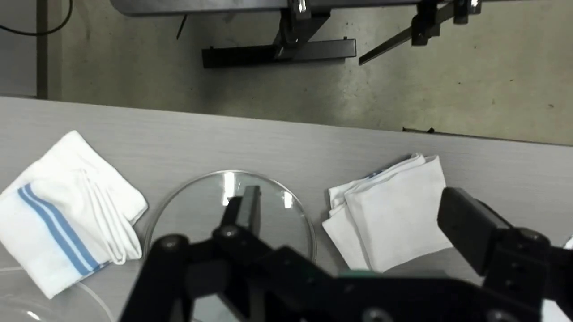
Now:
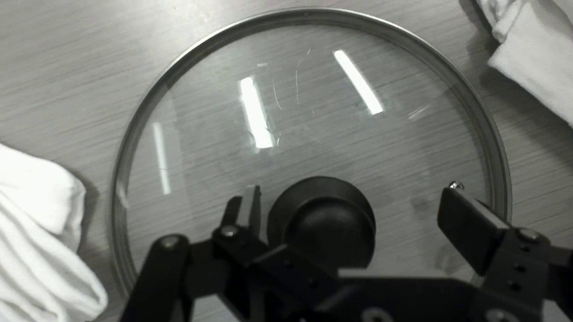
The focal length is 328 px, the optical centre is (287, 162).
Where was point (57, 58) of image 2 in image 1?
[160, 150]
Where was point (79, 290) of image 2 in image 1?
[133, 248]
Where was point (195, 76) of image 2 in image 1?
[213, 179]
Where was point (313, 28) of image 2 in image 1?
[267, 180]
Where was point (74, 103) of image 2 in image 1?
[158, 170]
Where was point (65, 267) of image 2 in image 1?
[130, 237]
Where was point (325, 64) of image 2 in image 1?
[266, 195]
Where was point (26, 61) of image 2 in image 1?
[147, 146]
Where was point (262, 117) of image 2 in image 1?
hidden
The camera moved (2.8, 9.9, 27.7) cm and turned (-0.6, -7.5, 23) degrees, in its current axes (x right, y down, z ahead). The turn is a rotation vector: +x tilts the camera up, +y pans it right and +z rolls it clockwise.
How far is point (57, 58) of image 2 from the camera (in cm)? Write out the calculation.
Match in image 1: (160, 150)
Lens distortion: small
With the camera's turn undone = (160, 150) rotated by (0.6, 7.5, -23) degrees = (211, 187)
Shift in x = 211 − 57 = 154 px
Pixels from centre = 211 − 287 = -76 px
Depth = (focal length × move right − pixels from centre × move ahead) / shift = (328 × 2.8 − (-76) × 27.7) / 154 = (918.4 − (-2105.2)) / 154 = 3023.6 / 154 = 19.6 cm
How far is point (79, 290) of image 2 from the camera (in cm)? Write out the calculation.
Match in image 1: (133, 248)
Lens distortion: small
With the camera's turn undone = (133, 248) rotated by (0.6, 7.5, -23) degrees = (224, 283)
Shift in x = 224 − 79 = 145 px
Pixels from centre = 224 − 287 = -63 px
Depth = (focal length × move right − pixels from centre × move ahead) / shift = (328 × 2.8 − (-63) × 27.7) / 145 = (918.4 − (-1745.1)) / 145 = 2663.5 / 145 = 18.4 cm
